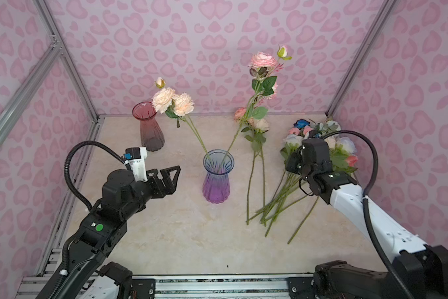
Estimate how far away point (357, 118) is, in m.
1.08
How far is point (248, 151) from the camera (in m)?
1.10
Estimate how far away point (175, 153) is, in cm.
108.6
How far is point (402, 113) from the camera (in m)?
0.85
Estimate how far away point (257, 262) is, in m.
0.81
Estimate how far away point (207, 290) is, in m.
0.76
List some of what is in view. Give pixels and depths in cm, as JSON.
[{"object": "peach carnation flower stem", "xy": [177, 106], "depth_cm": 70.8}, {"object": "purple blue glass vase", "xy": [219, 163], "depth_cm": 82.7}, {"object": "left aluminium frame profile", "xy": [58, 50], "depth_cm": 90.7}, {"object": "red glass vase", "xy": [152, 136], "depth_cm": 103.5}]
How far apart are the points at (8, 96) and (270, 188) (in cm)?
94.0
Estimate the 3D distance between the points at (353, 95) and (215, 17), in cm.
70.3
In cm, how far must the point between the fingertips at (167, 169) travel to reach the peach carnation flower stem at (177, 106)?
18.6
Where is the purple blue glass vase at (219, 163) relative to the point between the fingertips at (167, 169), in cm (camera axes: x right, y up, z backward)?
16.1, 0.7, -9.8
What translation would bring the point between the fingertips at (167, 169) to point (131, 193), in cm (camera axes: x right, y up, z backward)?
-5.8, -2.9, 18.1
